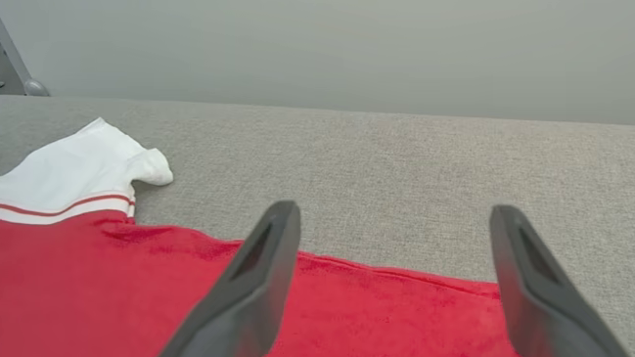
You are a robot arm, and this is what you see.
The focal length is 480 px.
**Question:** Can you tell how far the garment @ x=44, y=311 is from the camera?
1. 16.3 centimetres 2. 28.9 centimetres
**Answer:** 2. 28.9 centimetres

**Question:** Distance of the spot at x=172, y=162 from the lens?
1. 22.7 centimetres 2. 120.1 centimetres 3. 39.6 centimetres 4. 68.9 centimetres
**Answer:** 3. 39.6 centimetres

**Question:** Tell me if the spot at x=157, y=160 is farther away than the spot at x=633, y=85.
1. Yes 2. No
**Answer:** 2. No

